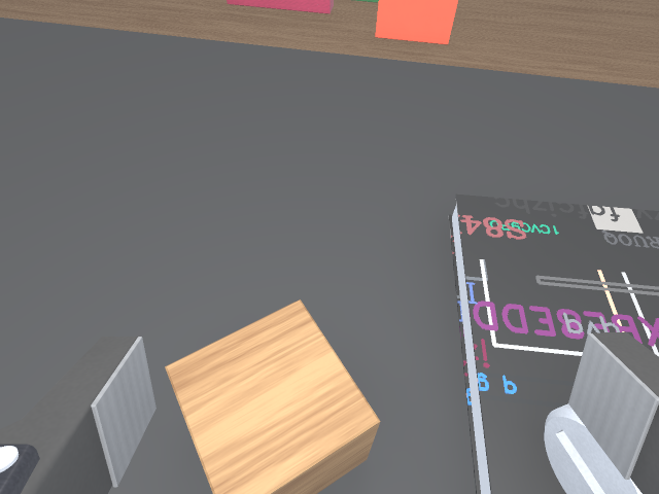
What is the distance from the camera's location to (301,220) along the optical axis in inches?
9.18

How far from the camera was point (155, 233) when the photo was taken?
226mm

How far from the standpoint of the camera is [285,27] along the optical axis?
2.46m

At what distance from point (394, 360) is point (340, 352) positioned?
0.02m

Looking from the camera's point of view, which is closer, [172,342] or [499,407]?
[499,407]

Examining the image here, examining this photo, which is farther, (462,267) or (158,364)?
(462,267)

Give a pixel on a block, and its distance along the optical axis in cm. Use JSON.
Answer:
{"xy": [273, 408], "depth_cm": 12.2}

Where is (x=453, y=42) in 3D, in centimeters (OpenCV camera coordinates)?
(69.9, -115.1, 236.7)

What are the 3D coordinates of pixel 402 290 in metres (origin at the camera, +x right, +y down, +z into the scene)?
(0.035, 0.021, 0.205)

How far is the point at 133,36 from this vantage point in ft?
1.21

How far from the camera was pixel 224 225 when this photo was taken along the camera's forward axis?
0.23 meters

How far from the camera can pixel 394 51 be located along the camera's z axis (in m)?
2.29

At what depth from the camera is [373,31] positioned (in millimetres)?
2440

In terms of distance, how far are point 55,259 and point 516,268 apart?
22.7 centimetres

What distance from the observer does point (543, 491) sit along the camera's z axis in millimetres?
137

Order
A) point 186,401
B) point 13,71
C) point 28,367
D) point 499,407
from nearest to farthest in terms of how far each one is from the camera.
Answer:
point 186,401 < point 499,407 < point 28,367 < point 13,71

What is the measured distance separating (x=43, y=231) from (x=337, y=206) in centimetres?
15.9

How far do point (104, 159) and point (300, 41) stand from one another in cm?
235.2
